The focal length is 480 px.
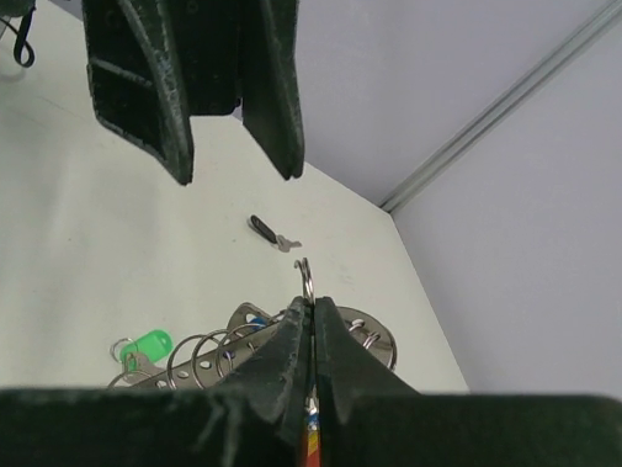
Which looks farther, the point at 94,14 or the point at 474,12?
the point at 474,12

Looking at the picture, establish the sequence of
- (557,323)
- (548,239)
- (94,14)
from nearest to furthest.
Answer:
1. (94,14)
2. (557,323)
3. (548,239)

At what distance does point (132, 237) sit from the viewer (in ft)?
1.435

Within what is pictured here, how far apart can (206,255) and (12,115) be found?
0.214m

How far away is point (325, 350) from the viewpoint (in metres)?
0.098

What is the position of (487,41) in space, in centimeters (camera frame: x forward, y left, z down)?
(82.2, -30.1, -32.8)

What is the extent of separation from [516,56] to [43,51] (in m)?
0.742

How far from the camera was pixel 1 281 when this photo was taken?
0.324 metres

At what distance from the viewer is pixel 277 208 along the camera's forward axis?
26.28 inches

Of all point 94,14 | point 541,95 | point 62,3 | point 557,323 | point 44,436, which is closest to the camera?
point 44,436

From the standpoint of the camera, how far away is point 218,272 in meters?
0.490

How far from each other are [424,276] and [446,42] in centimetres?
41.2

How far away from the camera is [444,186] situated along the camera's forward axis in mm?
950

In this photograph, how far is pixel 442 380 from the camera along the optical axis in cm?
68.3

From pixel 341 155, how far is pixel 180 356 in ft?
2.033

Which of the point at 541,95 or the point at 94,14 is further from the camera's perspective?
the point at 541,95

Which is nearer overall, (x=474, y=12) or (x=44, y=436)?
(x=44, y=436)

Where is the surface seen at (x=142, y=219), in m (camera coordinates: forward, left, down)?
(0.461, 0.161, -0.013)

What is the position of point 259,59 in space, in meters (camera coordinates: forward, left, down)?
(0.183, 0.019, -0.065)

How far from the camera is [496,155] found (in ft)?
2.906

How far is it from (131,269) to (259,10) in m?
0.293

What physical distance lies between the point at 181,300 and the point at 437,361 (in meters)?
0.436

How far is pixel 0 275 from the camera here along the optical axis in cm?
32.6
